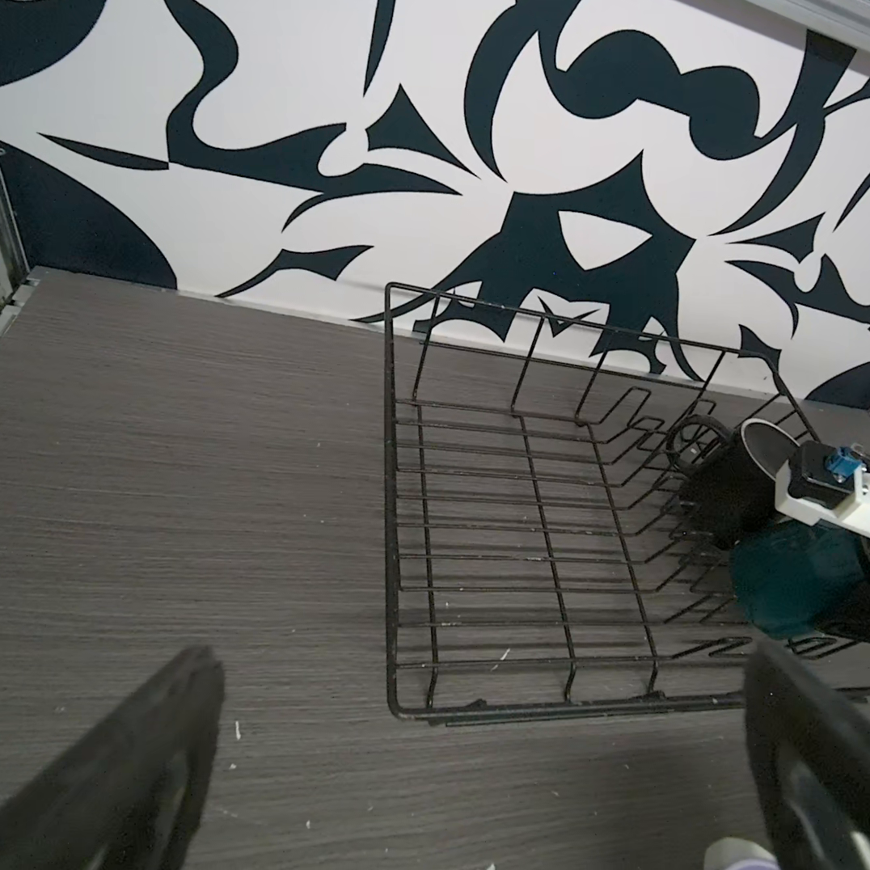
fingertip plane to the dish rack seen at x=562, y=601:
264 millimetres
the dish rack left/right of gripper:
right
